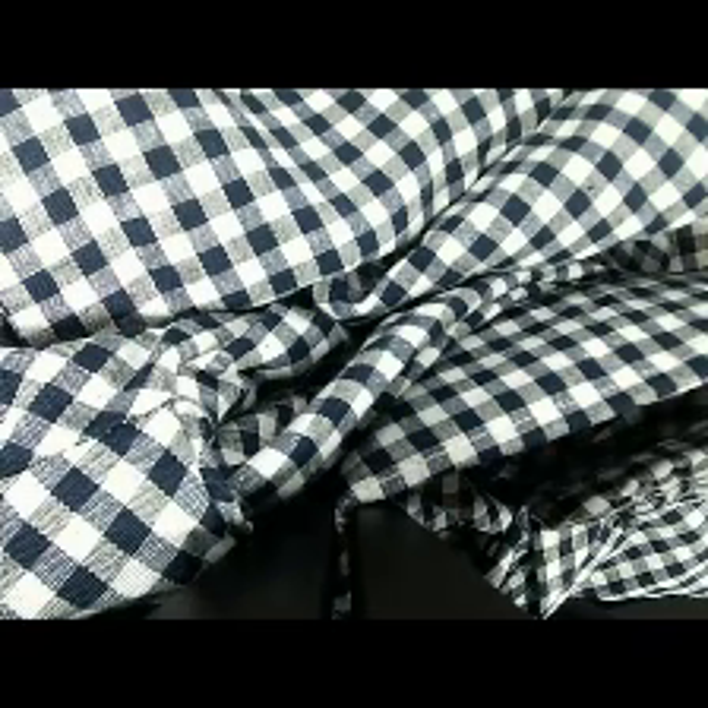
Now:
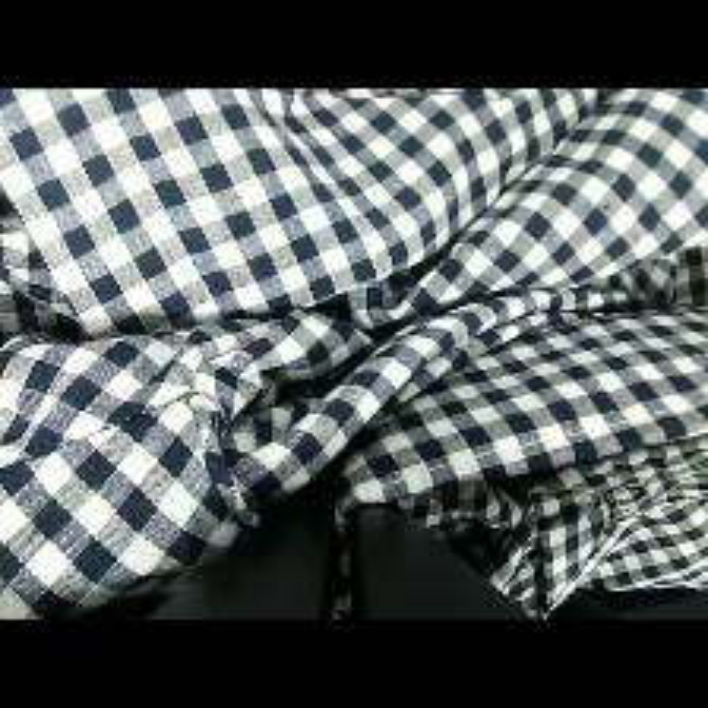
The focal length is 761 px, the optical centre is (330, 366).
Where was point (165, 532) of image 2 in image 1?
moved
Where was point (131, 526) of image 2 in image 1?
moved
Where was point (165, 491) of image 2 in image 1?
moved
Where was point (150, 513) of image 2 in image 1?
moved
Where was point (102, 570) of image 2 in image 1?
on the gripper
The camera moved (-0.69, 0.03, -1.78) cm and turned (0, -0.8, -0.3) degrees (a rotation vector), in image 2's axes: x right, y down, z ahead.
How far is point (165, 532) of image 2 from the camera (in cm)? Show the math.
Match in image 1: it moved, so can't triangulate
Estimated depth ≈ 9.2 cm
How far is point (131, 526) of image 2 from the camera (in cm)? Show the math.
Match in image 1: it moved, so can't triangulate
Estimated depth ≈ 8.8 cm
